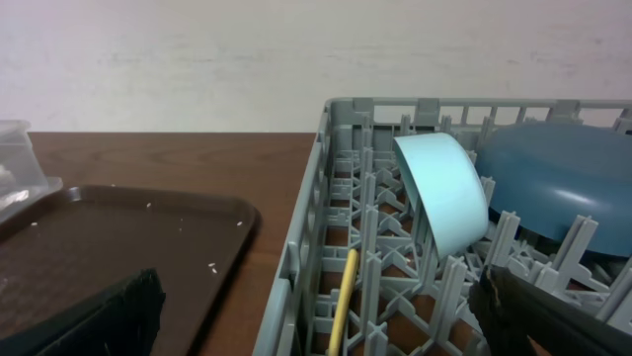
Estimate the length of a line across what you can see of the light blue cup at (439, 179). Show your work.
True size ≈ 9.8 cm
Opposite edges: (422, 134), (466, 245)
Apparent size = √((466 − 422)² + (245 − 134)²) = 119 px
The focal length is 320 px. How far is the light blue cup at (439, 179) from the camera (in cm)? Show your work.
Depth = focal length × true size / apparent size = 320 × 9.8 / 119 = 26.4 cm
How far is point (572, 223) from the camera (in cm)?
26.2
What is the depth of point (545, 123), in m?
0.367
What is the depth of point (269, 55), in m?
0.555
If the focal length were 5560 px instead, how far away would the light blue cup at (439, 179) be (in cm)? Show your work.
Depth = focal length × true size / apparent size = 5560 × 9.8 / 119 = 457.9 cm
